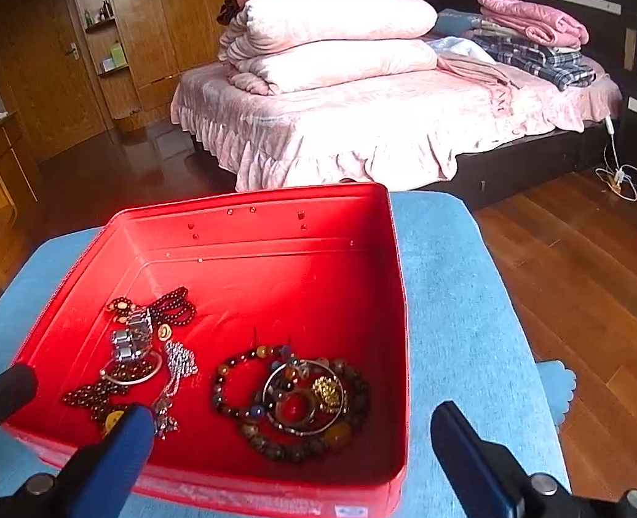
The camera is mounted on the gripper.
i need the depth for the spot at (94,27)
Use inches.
I'd estimate 95.9 inches.
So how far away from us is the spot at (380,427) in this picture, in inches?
7.8 inches.
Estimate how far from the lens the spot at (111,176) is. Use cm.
Looks like 224.4 centimeters.
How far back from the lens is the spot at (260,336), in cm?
27.1 centimeters, roughly.
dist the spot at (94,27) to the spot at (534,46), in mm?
About 3279 millimeters apart.
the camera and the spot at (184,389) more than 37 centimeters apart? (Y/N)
N
